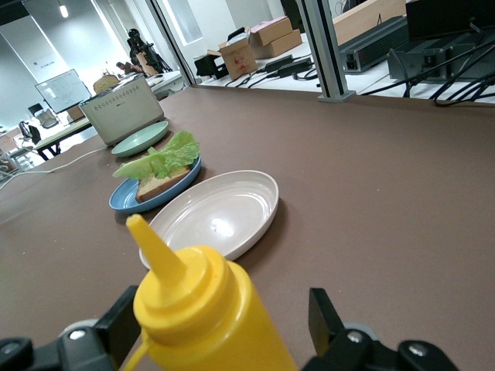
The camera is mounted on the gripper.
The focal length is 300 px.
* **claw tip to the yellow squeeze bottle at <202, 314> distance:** 5.9 centimeters
